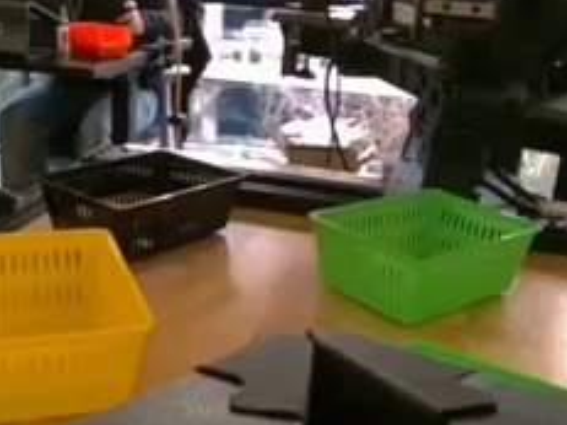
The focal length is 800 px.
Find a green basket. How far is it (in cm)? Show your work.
Pixel: (457, 266)
Endpoints: (323, 275), (533, 236)
Size in pixels = √((533 − 323)² + (275 − 236)²) = 214 px
True size ≈ 16.6 cm
Depth = focal length × true size ÷ size in pixels = 800 × 16.6 ÷ 214 = 62.1 cm
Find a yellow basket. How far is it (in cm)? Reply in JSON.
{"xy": [38, 313], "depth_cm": 54.7}
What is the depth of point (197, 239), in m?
0.732
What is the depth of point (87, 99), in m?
1.955
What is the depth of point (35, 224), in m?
0.719
